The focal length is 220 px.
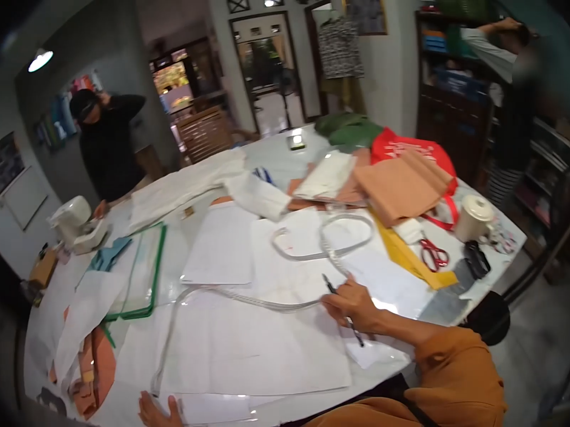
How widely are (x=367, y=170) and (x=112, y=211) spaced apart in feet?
4.245

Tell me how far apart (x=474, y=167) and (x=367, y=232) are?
1.738m

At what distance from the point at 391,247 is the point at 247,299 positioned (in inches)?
14.86

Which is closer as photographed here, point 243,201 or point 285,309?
point 285,309

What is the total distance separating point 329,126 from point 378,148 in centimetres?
33.0

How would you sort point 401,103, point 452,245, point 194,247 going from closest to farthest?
point 452,245
point 194,247
point 401,103

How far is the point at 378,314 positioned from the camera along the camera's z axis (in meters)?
0.346

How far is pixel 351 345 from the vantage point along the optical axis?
36.0cm

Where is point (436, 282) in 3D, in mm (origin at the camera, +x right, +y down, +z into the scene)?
(350, 158, 398)

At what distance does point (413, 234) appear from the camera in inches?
19.82

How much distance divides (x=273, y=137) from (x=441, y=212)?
920 millimetres

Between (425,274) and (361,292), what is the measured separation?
7.80 inches

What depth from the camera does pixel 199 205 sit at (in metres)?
0.809

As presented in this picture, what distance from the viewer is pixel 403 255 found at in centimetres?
48.0

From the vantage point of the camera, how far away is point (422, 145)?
759mm

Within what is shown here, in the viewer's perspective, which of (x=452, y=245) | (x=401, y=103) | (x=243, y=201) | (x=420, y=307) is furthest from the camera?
(x=401, y=103)

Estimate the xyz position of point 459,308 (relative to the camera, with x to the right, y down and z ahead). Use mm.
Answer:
(382, 205, 331)

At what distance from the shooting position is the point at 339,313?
352mm

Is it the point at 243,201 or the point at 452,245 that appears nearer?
the point at 452,245

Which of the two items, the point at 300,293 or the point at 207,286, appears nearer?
the point at 300,293

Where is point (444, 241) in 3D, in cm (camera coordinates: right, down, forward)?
(42.4, 7.0, 46.6)

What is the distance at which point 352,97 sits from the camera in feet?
5.531

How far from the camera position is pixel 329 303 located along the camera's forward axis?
0.362m
